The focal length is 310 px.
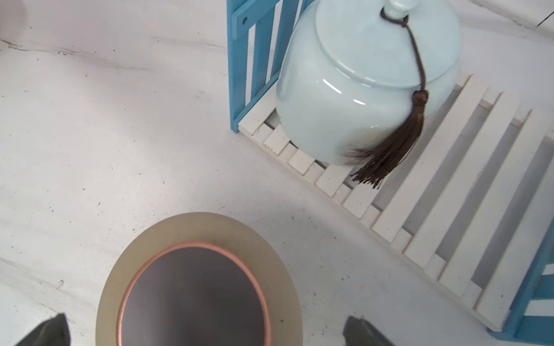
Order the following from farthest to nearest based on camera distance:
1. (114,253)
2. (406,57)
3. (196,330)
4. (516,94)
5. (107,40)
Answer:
(516,94) → (107,40) → (114,253) → (406,57) → (196,330)

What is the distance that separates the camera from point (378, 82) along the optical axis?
0.730ft

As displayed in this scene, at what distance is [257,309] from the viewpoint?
0.144 meters

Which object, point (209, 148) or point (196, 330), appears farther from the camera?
point (209, 148)

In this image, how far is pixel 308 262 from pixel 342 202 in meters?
0.065

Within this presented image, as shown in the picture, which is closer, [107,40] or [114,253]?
[114,253]

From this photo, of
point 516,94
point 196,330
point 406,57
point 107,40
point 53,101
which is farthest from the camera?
point 516,94

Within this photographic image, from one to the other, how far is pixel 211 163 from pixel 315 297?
0.507 ft

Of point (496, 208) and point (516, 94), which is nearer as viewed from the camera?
point (496, 208)

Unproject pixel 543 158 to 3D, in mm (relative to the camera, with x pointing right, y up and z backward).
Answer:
(263, 15, -386)

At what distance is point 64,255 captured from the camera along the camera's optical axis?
0.258 m

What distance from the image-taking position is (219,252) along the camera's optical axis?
14.9cm

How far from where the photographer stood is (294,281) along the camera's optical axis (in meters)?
0.294

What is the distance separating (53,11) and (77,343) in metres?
0.387

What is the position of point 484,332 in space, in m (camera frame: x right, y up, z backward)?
(0.168, -0.125, -0.313)

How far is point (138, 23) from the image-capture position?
368mm

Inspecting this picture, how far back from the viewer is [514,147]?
37.9cm

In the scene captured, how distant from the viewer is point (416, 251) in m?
0.320

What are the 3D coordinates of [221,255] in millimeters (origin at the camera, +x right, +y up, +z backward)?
(-28, -38, -149)

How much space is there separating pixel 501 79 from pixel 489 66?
19 mm

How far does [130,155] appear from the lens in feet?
0.998

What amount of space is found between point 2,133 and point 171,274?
30.8cm

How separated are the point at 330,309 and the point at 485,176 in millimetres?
207
